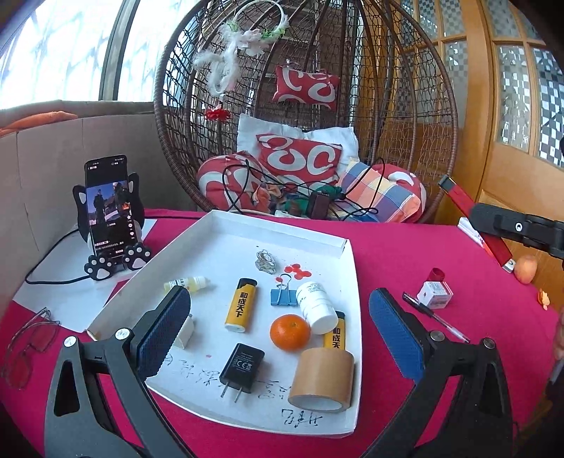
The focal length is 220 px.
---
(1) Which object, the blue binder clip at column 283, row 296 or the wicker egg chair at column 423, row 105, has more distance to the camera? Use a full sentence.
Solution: Comparing the wicker egg chair at column 423, row 105 and the blue binder clip at column 283, row 296, the more distant object is the wicker egg chair.
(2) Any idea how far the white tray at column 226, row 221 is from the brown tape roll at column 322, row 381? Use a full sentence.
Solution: Taking depth into account, the white tray at column 226, row 221 and the brown tape roll at column 322, row 381 are 31.1 cm apart.
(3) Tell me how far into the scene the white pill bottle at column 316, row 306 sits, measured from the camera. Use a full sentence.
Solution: The z-distance from the camera to the white pill bottle at column 316, row 306 is 21.9 cm.
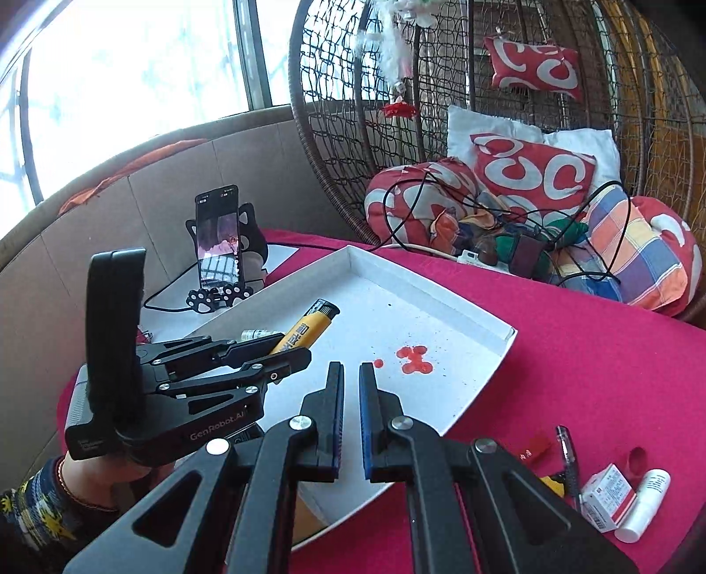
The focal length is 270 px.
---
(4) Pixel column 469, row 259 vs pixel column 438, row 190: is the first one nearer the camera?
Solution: yes
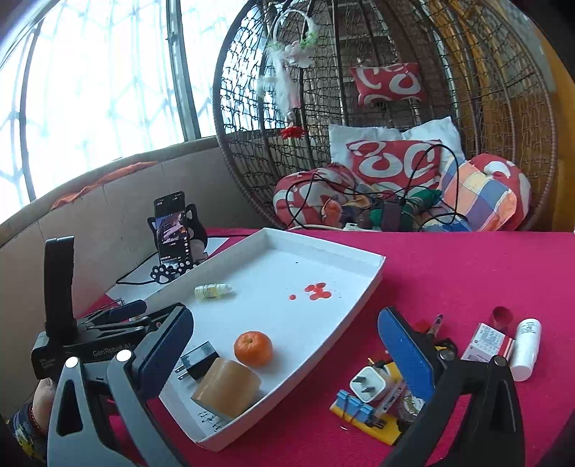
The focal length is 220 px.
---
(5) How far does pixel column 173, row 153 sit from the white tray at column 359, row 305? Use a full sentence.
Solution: Pixel column 173, row 153 lies at a distance from the white tray at column 359, row 305 of about 66.5 cm.
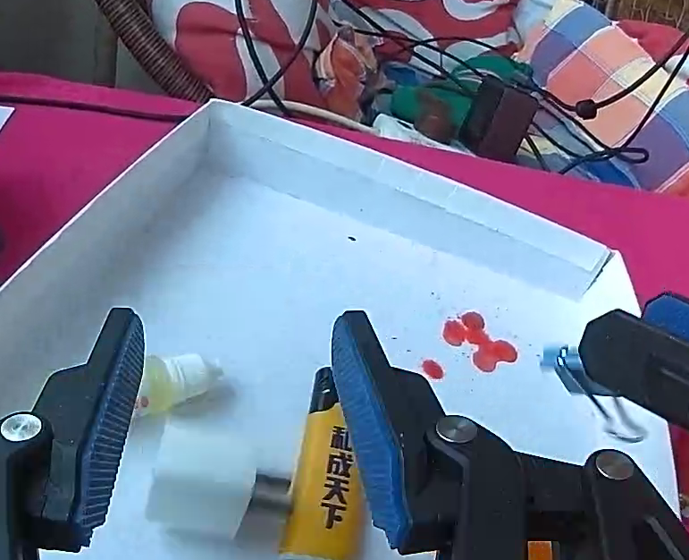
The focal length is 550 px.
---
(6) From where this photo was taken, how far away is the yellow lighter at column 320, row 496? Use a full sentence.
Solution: The range from the camera to the yellow lighter at column 320, row 496 is 17.1 cm.
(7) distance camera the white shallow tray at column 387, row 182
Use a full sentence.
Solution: The distance between the lens and the white shallow tray at column 387, row 182 is 29.5 cm.
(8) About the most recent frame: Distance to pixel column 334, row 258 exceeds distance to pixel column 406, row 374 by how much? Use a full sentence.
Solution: The camera's distance to pixel column 334, row 258 is greater than its distance to pixel column 406, row 374 by 17.6 cm.
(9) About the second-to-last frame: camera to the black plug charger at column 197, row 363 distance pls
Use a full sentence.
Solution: Looking through the camera, the black plug charger at column 197, row 363 is about 20.1 cm away.
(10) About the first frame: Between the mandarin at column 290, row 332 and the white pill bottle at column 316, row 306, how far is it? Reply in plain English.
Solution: Straight-line distance, the white pill bottle at column 316, row 306 to the mandarin at column 290, row 332: 4.2 cm.
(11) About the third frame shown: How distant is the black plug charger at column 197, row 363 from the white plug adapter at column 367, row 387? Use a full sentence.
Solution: The vector from the white plug adapter at column 367, row 387 to the black plug charger at column 197, row 363 has a length of 17.3 cm.
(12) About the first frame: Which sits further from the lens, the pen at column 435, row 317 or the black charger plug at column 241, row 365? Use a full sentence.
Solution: Of the pair the black charger plug at column 241, row 365 and the pen at column 435, row 317, the one farther out is the pen.
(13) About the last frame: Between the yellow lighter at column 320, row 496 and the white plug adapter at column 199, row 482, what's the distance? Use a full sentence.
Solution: The Euclidean distance from the yellow lighter at column 320, row 496 to the white plug adapter at column 199, row 482 measures 3.9 cm.
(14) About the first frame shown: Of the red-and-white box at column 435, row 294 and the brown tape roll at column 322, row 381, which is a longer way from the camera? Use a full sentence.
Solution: Checking the red-and-white box at column 435, row 294 against the brown tape roll at column 322, row 381, the farther from the camera turns out to be the red-and-white box.
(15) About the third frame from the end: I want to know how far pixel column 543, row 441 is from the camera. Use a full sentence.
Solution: From the lens, pixel column 543, row 441 is about 15.4 cm away.
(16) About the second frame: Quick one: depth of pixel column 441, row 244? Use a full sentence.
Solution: Pixel column 441, row 244 appears at a camera distance of 42.2 cm.
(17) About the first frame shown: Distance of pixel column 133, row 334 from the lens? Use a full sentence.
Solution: From where the picture was taken, pixel column 133, row 334 is about 6.3 cm away.
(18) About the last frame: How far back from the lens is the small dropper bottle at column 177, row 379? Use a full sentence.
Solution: From the lens, the small dropper bottle at column 177, row 379 is about 17.8 cm away.
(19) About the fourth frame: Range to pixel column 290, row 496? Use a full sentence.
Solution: The photo places pixel column 290, row 496 at a depth of 17.4 cm.
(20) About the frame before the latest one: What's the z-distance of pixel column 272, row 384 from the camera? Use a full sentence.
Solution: Pixel column 272, row 384 lies at roughly 18.8 cm from the camera.
